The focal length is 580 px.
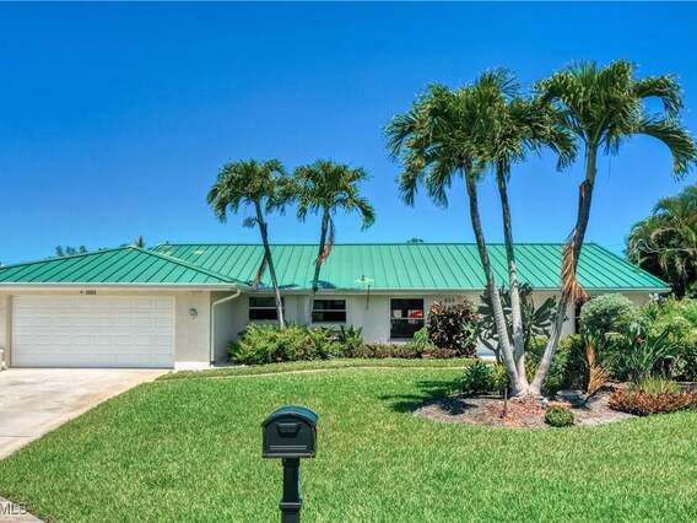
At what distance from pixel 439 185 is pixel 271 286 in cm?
1092

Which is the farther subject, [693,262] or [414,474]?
[693,262]

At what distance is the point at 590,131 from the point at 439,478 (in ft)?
21.6

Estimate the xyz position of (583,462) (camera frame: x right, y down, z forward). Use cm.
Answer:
(280, 239, 697)

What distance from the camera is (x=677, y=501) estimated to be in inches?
218

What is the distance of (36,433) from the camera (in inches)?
357

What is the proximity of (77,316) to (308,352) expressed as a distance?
23.3 feet

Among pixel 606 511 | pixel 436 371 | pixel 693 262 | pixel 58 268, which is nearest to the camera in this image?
pixel 606 511

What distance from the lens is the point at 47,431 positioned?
30.1 feet

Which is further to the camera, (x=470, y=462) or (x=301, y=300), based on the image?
(x=301, y=300)

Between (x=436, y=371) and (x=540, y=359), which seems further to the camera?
(x=436, y=371)

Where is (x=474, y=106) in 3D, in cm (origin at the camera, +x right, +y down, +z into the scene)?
(206, -254, 954)

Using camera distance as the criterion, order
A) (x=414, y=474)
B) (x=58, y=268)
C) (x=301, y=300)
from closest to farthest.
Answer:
(x=414, y=474) < (x=58, y=268) < (x=301, y=300)

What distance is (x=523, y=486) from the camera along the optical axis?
6.03 meters

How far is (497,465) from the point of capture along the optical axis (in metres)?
6.85

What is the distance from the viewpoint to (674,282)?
26.0 meters

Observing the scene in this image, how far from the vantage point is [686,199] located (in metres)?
27.1

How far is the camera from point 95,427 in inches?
362

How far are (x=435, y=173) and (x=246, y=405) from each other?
5.55 meters

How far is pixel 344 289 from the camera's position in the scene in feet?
66.4

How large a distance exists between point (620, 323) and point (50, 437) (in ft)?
35.9

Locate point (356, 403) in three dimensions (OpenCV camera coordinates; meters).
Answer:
(0.15, 2.63, 10.73)

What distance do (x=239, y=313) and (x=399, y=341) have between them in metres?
5.92
